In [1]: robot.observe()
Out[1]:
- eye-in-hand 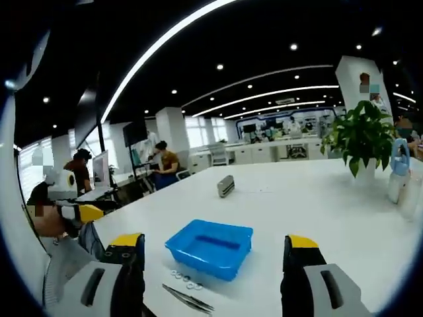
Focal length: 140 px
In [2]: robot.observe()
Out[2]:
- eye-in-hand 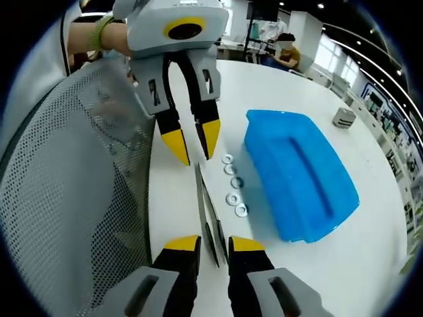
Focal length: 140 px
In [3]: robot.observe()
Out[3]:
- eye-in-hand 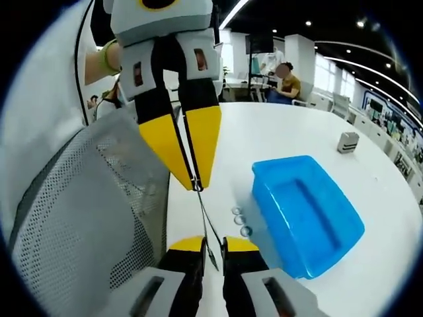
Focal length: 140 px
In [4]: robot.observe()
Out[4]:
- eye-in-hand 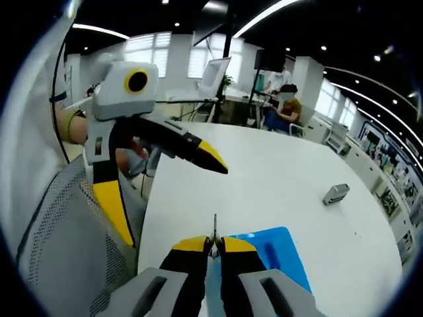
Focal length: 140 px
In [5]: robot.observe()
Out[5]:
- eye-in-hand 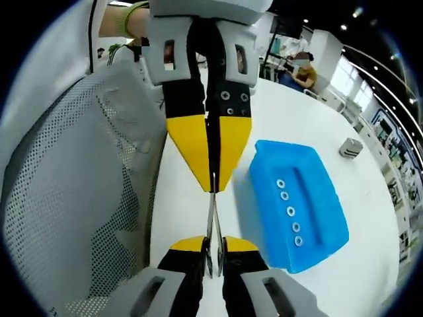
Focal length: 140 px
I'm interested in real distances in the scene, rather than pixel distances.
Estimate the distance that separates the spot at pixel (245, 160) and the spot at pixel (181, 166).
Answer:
I'd say 102 mm.
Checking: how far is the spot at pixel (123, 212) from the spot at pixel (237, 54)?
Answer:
roughly 204 mm
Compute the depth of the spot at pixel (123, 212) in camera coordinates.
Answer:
Estimated at 149 mm.
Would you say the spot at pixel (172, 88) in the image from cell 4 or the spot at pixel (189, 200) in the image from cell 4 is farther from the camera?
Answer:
The spot at pixel (172, 88) in the image from cell 4 lies farther out.
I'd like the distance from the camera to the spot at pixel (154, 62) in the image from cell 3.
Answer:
About 68 mm.
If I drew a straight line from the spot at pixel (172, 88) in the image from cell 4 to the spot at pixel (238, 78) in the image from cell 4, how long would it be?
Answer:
~1824 mm
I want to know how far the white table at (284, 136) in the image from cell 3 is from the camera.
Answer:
About 375 mm from the camera.
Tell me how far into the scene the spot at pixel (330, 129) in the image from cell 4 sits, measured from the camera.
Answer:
Roughly 1950 mm from the viewpoint.
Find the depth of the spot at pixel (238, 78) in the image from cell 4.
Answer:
Depth: 3219 mm.
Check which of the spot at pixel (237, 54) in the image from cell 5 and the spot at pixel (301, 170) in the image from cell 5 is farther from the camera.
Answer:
The spot at pixel (301, 170) in the image from cell 5 is further.
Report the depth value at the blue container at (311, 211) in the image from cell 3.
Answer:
The blue container at (311, 211) in the image from cell 3 sits about 173 mm away.
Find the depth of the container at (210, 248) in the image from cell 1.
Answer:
The depth is 296 mm.
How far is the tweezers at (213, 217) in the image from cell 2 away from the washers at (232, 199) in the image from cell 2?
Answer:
My estimate is 31 mm.
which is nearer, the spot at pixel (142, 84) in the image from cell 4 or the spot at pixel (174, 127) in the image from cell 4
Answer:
The spot at pixel (142, 84) in the image from cell 4, by the look of it.
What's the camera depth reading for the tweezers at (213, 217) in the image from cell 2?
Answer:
141 mm, roughly.
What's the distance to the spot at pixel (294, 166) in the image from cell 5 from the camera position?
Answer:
Approximately 219 mm.
